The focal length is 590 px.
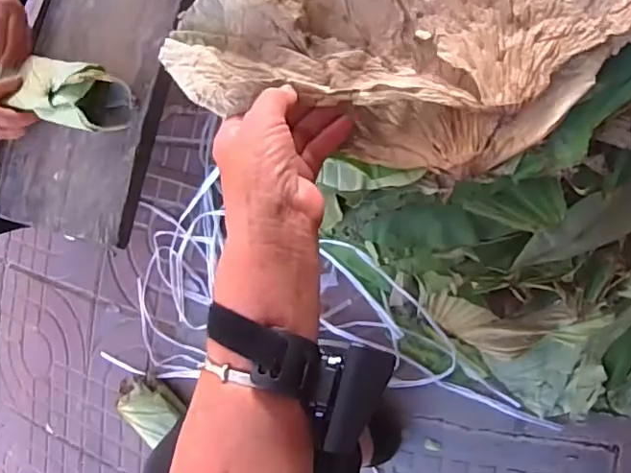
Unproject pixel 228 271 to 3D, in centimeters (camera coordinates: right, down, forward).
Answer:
(-5.0, 2.1, 33.9)

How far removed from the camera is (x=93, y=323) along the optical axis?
1.086 metres

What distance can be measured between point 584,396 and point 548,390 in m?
0.052

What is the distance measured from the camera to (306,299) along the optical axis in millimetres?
351

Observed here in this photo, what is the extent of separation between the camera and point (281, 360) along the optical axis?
12.76 inches

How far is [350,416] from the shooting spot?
1.117 feet

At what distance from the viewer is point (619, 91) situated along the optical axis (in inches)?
14.37

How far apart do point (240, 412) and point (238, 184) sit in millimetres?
131

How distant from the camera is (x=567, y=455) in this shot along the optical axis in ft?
2.422

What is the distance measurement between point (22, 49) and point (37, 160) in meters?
0.166

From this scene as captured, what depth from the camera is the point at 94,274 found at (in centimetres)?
109.6

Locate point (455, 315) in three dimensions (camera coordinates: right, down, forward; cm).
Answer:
(18.2, 10.7, 76.4)

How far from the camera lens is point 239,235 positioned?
339mm

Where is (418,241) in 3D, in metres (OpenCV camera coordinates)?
(0.089, 0.005, 0.506)

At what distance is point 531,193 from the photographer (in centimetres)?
41.8
